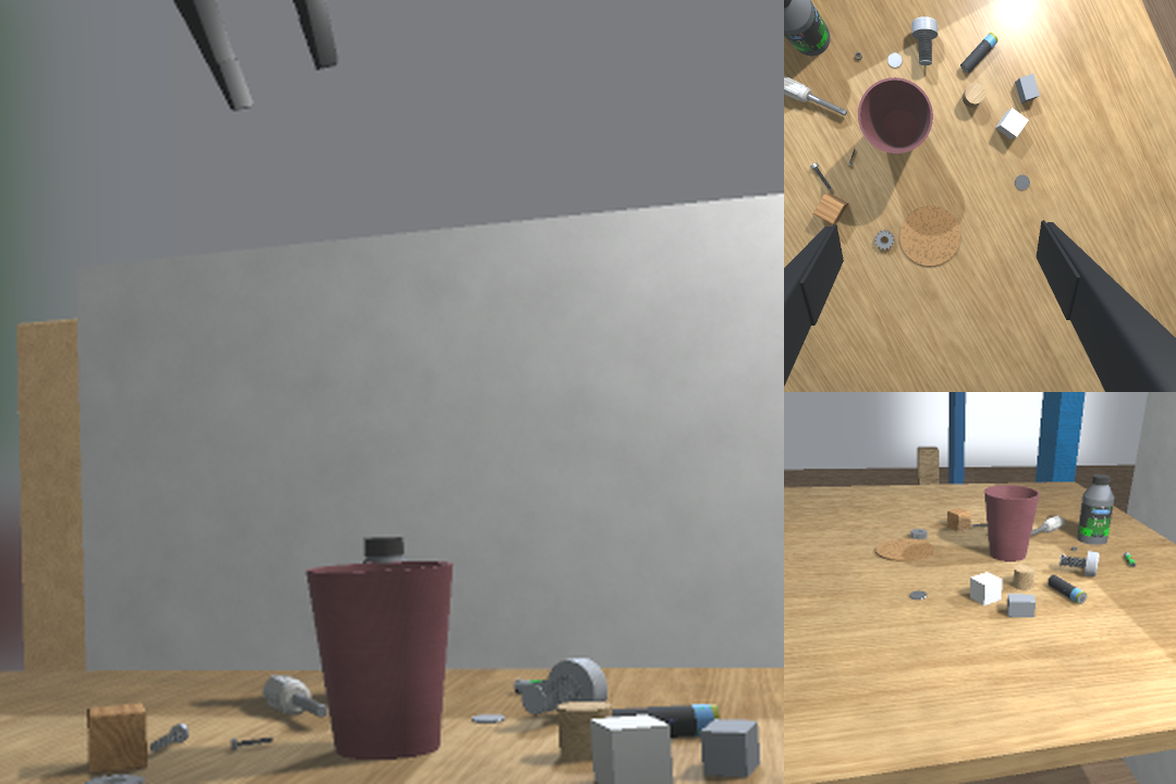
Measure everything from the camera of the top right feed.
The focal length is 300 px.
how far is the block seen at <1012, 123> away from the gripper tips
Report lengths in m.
The block seen at <1012, 123> is 0.384 m away.
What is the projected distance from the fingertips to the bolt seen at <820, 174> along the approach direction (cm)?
Estimated 34.3 cm.
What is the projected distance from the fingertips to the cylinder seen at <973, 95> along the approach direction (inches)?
The cylinder seen at <973, 95> is 15.0 in ahead.
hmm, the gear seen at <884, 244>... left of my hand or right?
Easy: left.
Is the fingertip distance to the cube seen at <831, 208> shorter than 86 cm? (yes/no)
yes
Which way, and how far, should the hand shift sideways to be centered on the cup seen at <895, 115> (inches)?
Estimate: 2.5 in left.
